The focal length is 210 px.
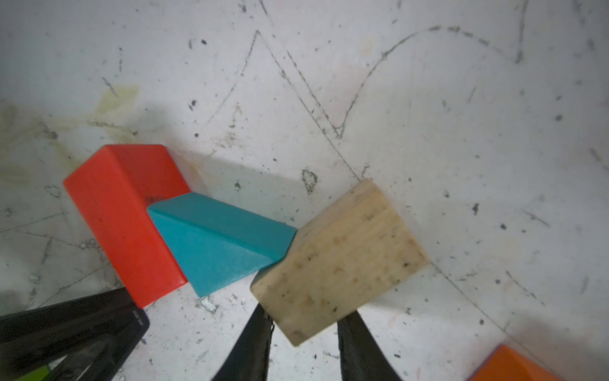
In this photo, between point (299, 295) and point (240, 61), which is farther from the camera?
point (240, 61)

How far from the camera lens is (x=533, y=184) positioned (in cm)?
8.8

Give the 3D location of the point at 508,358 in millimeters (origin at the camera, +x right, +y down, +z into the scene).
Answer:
(92, 71, 94)

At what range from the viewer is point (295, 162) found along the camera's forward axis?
10.1 cm

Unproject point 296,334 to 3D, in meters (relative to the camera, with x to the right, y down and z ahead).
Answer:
(-0.002, 0.051, 0.080)

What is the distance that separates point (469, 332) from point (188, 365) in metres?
0.16

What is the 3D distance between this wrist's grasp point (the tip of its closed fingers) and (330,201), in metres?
0.05

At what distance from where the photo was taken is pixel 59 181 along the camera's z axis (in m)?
0.12

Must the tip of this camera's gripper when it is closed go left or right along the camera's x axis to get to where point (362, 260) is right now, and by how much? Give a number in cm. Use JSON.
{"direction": "right", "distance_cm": 2.0}

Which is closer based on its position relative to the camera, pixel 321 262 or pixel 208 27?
pixel 321 262

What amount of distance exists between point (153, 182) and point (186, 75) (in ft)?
0.16

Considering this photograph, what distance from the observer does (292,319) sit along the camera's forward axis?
7.9 centimetres

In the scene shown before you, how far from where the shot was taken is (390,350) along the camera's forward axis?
10.9cm

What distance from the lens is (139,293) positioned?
0.09m

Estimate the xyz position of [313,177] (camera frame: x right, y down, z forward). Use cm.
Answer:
(0.6, -0.4, 10.1)

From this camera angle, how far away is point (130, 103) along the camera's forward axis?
11.0 cm

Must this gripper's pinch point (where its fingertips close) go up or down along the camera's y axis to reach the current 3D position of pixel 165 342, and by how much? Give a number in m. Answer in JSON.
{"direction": "down", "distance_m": 0.039}

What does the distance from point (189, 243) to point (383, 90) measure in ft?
0.32

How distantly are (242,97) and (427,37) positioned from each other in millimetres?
81

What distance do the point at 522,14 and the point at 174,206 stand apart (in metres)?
0.15

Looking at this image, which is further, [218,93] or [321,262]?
[218,93]

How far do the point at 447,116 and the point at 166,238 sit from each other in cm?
12.3

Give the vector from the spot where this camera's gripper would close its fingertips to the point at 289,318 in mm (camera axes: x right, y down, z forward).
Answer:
(-5, -6, -16)

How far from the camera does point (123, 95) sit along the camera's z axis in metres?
0.11

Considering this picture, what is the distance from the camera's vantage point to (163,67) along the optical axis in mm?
104
